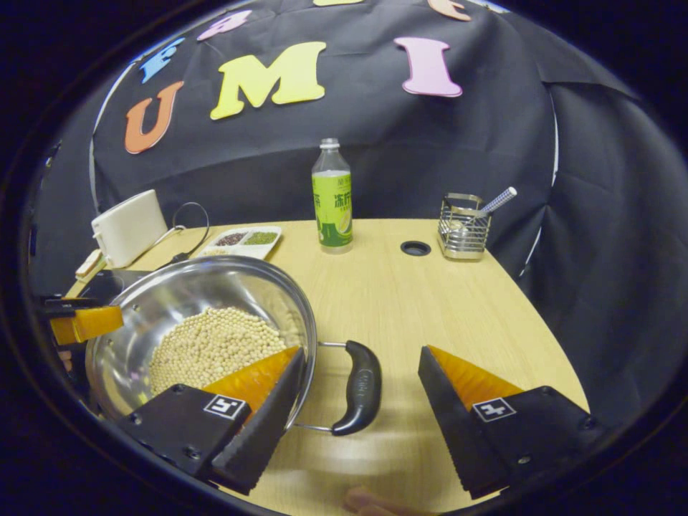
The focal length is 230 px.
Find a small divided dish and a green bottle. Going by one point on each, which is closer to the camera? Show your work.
Small divided dish: pixel (228, 244), depth ~ 41.9 cm
Green bottle: pixel (330, 174), depth ~ 32.6 cm
Compare the depths: 32.6 < 41.9
Answer: green bottle
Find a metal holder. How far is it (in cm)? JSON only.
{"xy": [464, 221], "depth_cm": 34.8}
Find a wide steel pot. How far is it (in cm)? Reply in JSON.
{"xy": [213, 282], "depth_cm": 23.6}
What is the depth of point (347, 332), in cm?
24.2
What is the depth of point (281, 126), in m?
0.503
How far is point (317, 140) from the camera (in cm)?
53.3
